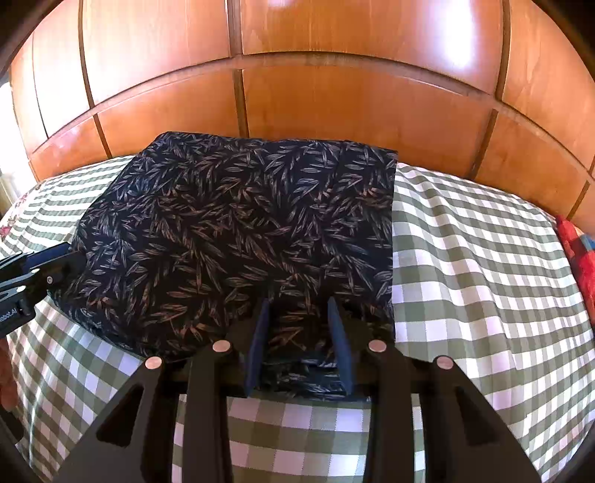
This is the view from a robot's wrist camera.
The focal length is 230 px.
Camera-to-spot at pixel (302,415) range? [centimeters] About 10.0cm
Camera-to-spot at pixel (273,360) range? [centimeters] About 8.9cm
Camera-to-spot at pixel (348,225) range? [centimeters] About 13.2cm
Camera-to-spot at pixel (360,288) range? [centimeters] About 10.9cm
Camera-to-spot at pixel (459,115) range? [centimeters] About 23.5cm
